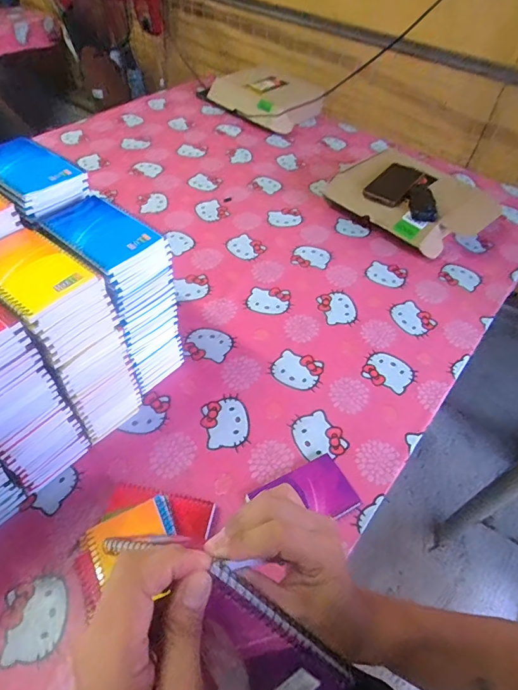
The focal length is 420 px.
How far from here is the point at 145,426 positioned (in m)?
0.628

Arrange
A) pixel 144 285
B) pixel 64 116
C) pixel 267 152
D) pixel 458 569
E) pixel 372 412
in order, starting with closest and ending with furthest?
pixel 144 285, pixel 372 412, pixel 267 152, pixel 458 569, pixel 64 116

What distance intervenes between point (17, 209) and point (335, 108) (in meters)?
1.137

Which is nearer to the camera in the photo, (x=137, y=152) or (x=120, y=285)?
(x=120, y=285)

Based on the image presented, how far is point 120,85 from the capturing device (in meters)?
2.018

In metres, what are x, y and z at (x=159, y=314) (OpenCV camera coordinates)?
(-0.138, -0.042, 0.585)

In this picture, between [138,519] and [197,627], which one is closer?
[197,627]

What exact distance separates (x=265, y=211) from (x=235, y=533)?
33.26 inches

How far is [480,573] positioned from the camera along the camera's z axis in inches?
53.96

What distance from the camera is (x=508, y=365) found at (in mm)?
1492

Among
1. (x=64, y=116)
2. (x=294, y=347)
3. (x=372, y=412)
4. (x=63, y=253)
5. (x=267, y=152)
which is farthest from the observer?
(x=64, y=116)

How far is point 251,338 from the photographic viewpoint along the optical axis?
0.743 meters

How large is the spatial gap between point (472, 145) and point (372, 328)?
94.0 centimetres

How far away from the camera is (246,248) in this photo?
0.907 metres

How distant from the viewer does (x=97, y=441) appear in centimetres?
60.4

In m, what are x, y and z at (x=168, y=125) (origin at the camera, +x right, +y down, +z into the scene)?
(-0.270, -0.655, 1.254)

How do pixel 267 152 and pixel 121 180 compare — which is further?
pixel 267 152

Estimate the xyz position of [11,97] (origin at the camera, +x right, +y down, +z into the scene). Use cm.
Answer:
(-125.8, -126.1, 214.4)

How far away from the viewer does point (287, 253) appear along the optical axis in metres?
0.906

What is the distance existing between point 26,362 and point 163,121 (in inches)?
43.17

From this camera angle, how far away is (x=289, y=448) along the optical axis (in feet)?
2.017

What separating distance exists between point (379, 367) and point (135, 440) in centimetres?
41.1

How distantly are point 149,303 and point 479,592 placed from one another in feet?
4.733
